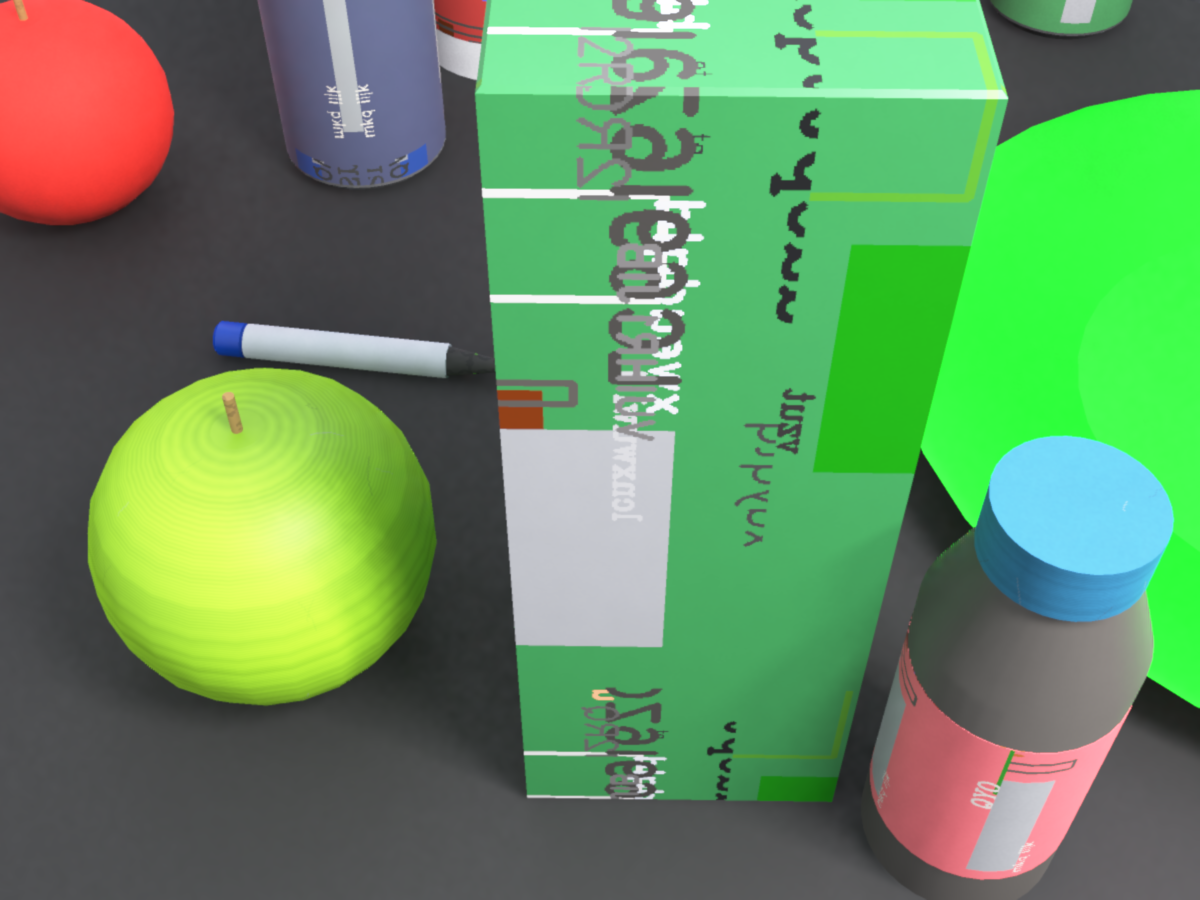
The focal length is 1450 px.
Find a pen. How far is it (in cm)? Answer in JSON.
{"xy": [347, 350], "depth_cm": 41.1}
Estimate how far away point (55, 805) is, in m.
0.326
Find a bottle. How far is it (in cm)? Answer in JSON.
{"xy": [1017, 672], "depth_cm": 25.0}
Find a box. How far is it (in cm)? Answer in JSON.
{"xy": [717, 363], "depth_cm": 22.3}
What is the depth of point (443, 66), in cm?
51.9
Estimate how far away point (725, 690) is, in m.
0.292
